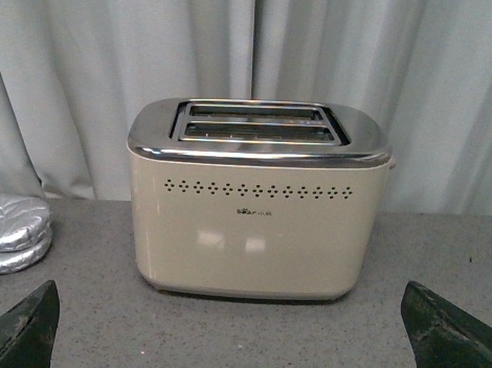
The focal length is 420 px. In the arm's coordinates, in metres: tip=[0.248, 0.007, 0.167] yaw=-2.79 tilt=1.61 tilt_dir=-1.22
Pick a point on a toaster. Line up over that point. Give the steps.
Toaster: pixel (260, 205)
Going straight down, the gripper lands: below the image
Error right in the image ≈ 0.056 m
Error up in the image ≈ 0.262 m
Image right, in the arm's axes = (cos(yaw), sin(yaw)) = (cos(-2.79), sin(-2.79)) = (-0.939, -0.344)
Image up, in the arm's axes = (-sin(yaw), cos(yaw)) = (0.344, -0.939)
Move = error right × image right + error up × image up = 0.056 × (-0.939, -0.344) + 0.262 × (0.344, -0.939) = (0.038, -0.265) m
Target = tip + move = (0.248, 0.007) + (0.038, -0.265) = (0.286, -0.258) m
Length of the move = √(0.038² + (-0.265)²) = 0.268 m
Lined up already (within 0.02 m)? 0.268 ≥ 0.02, so no
